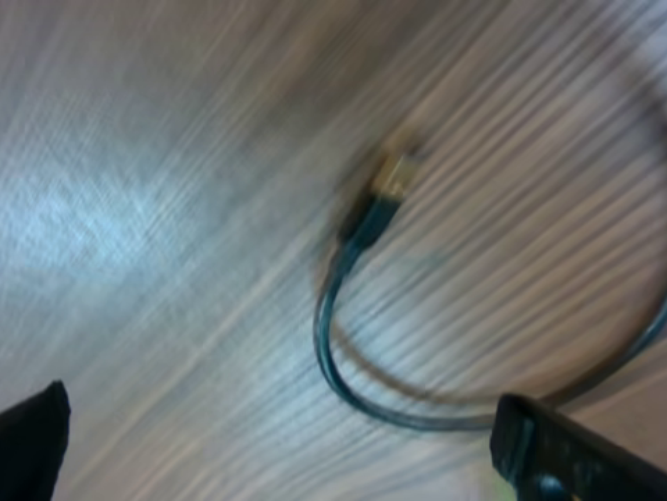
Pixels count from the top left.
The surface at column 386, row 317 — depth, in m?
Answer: 0.167
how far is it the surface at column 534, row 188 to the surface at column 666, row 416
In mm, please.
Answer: 123
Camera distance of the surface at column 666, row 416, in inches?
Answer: 7.6
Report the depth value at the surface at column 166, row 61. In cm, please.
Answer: 12.0
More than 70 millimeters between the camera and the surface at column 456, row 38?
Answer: Yep
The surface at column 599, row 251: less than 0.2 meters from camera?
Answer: Yep
